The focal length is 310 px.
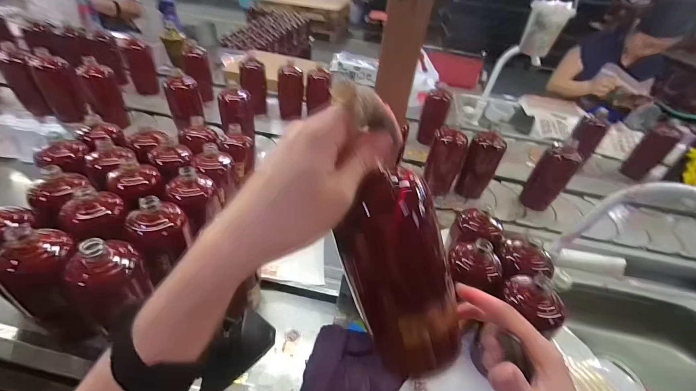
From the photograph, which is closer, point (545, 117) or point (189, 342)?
point (189, 342)

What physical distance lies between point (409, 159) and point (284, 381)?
2.179ft

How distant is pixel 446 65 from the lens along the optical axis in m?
2.074

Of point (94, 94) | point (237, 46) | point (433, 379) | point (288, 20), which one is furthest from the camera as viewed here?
point (288, 20)

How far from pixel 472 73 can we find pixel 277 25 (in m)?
1.411

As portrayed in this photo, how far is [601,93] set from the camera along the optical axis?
1351mm

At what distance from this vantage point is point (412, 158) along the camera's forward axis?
919 millimetres

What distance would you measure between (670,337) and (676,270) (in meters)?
0.263

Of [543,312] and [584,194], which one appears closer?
[543,312]

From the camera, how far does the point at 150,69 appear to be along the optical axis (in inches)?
42.62

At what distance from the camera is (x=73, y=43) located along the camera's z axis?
105.6cm

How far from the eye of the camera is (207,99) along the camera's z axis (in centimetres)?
108.7

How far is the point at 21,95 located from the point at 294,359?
111.7 centimetres

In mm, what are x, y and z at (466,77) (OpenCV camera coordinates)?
(761, -754, 1975)

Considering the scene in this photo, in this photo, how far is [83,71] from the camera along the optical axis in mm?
808

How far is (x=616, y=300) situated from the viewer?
0.709 metres

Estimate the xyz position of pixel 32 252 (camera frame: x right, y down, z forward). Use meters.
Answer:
(-0.388, 0.070, 0.379)

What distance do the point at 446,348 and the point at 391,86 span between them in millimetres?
256

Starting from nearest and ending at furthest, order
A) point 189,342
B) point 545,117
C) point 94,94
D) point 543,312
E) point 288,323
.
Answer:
point 189,342
point 543,312
point 288,323
point 94,94
point 545,117

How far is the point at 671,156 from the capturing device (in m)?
0.931

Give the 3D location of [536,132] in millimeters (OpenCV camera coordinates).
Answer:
(758, -256, 1242)

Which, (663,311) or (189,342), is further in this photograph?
(663,311)

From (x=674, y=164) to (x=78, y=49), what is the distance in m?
1.953
